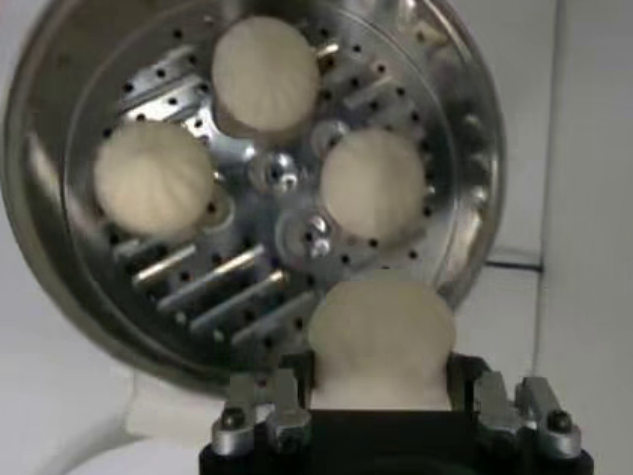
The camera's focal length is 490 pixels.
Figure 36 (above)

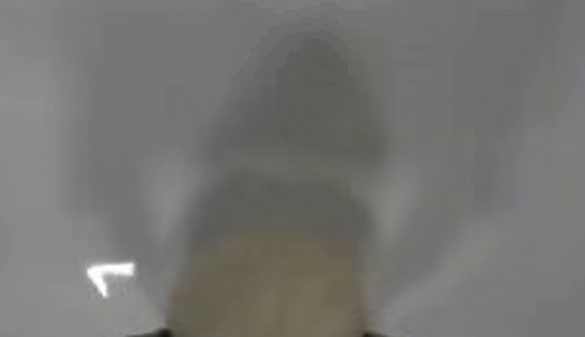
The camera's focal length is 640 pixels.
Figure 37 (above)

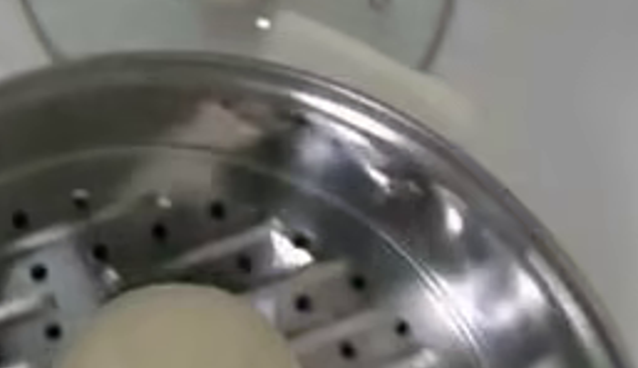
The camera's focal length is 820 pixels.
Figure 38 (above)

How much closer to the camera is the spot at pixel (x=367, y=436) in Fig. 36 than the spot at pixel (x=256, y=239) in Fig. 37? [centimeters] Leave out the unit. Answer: 9.3
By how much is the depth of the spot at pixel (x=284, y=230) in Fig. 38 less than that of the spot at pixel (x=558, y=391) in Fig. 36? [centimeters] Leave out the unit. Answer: 13.9
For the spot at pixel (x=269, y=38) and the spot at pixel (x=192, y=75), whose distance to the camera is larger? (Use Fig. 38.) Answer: spot at pixel (x=269, y=38)
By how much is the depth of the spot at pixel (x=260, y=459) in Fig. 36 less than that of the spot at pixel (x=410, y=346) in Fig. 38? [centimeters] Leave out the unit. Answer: 18.4
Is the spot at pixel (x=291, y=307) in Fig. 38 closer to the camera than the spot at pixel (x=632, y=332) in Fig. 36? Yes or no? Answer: Yes.
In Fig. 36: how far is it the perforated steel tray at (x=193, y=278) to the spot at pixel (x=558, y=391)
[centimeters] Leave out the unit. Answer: 36.7
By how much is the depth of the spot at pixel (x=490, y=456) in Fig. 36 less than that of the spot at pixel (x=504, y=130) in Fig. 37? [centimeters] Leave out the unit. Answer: 11.0
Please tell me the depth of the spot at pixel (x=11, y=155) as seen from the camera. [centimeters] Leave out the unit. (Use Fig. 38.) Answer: 28.2
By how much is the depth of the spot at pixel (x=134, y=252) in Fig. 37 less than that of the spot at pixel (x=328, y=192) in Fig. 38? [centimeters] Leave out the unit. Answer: 8.8
